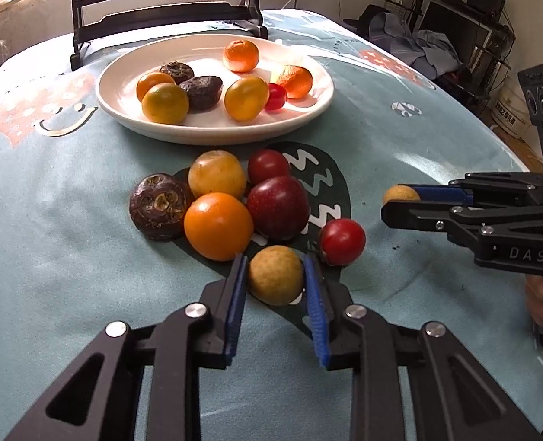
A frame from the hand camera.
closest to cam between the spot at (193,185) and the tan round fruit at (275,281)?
the tan round fruit at (275,281)
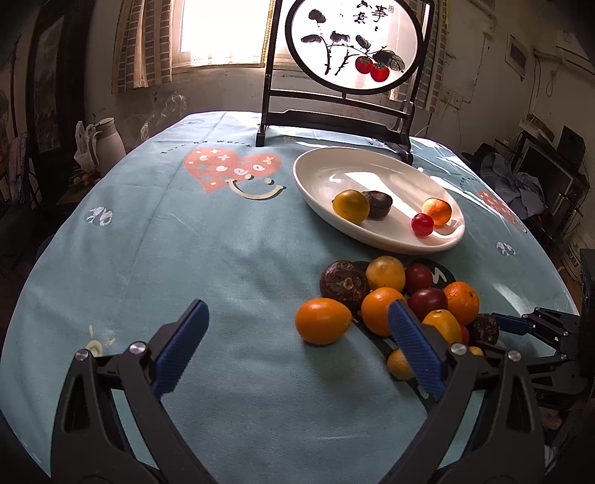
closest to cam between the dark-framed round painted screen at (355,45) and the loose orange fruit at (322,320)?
the loose orange fruit
